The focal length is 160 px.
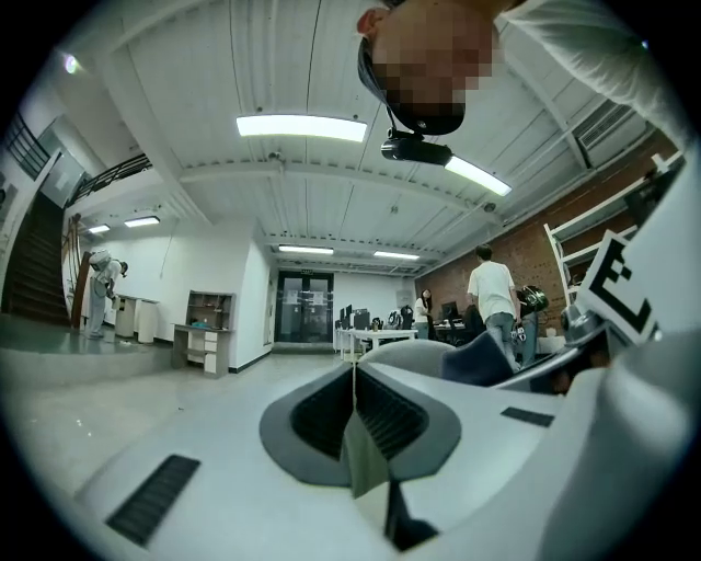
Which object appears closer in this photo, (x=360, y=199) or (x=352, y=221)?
(x=360, y=199)

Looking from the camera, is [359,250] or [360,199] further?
[359,250]

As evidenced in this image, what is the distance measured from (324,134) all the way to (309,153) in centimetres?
71.4

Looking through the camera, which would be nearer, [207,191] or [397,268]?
[207,191]

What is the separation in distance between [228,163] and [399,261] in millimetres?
4667

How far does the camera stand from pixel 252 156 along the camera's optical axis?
5.571 ft

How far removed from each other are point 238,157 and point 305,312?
13.648 feet

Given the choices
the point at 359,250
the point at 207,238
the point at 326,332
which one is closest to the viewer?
the point at 207,238

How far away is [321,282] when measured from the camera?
5.196m

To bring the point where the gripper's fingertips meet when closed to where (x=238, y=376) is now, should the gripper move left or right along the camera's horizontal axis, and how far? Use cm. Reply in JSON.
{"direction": "left", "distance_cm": 176.3}

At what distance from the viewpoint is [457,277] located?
4.075 metres

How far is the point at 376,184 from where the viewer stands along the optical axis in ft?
6.922

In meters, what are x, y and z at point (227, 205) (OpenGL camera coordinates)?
(-2.334, 1.460, -2.523)

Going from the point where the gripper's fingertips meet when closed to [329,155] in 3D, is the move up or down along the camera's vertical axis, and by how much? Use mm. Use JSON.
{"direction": "up", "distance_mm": 1728}

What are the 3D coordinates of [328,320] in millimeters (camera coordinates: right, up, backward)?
(-690, -1179, -4955)

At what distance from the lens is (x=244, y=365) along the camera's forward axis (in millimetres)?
2495

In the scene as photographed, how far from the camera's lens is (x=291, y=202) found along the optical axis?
2702mm

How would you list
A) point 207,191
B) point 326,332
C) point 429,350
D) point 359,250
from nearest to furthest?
point 429,350 < point 207,191 < point 359,250 < point 326,332

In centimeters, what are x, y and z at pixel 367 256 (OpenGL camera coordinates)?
(50.0, 74.8, -478.6)

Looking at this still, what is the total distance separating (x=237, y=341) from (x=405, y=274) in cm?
487.8

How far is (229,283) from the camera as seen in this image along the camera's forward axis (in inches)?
100.00

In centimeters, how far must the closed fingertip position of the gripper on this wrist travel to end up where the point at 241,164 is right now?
277.4

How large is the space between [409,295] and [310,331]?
11.094 feet

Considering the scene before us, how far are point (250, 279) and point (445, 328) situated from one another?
4357mm

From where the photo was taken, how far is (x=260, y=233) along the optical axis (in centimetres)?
328.9

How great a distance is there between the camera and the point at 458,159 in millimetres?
1407

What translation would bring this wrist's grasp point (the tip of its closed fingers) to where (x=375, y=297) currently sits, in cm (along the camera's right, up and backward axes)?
(77.7, -43.3, -506.9)
